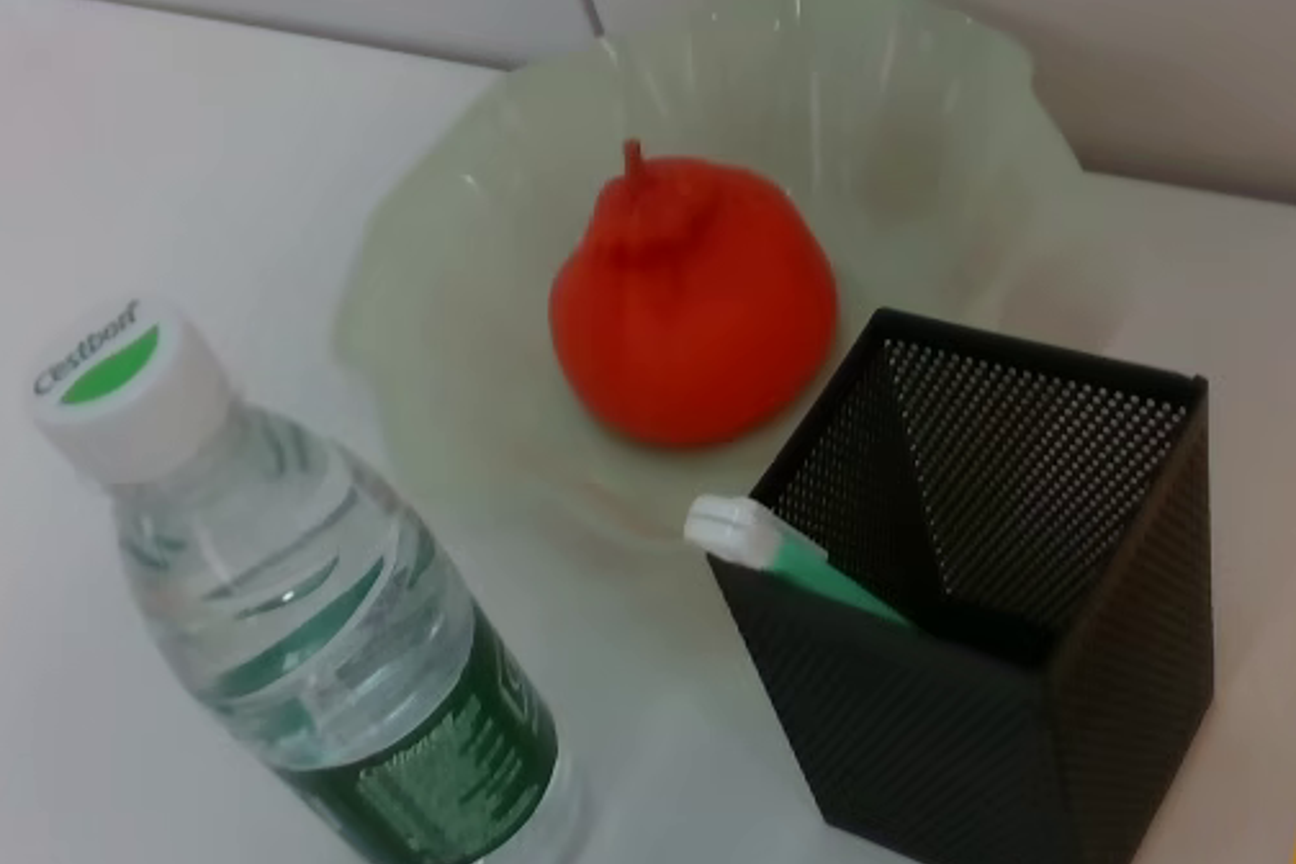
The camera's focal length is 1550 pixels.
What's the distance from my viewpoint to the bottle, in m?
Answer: 0.305
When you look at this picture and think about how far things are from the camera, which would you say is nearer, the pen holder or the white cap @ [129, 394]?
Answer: white cap
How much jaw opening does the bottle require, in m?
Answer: 0.057
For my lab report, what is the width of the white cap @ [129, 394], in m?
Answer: 0.031
